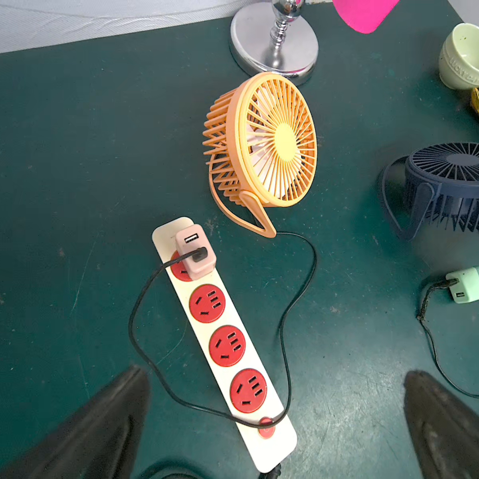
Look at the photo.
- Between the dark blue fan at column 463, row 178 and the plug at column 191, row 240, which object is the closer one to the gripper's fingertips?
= plug
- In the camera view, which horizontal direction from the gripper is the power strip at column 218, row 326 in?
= left
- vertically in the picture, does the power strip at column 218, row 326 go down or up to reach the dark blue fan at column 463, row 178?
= up
